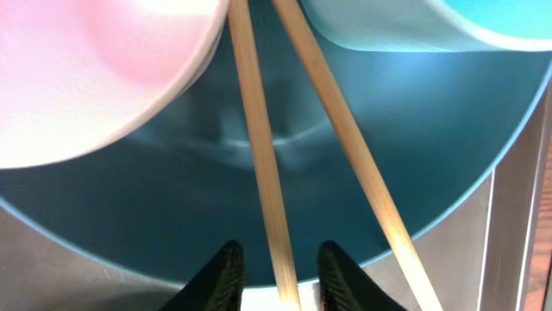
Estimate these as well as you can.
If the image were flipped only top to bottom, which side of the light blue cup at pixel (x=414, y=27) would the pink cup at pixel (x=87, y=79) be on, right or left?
left
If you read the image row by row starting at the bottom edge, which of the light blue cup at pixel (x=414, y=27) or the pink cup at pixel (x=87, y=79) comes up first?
the pink cup
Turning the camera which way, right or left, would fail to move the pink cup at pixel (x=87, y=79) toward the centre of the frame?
right
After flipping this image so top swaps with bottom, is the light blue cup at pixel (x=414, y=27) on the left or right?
right
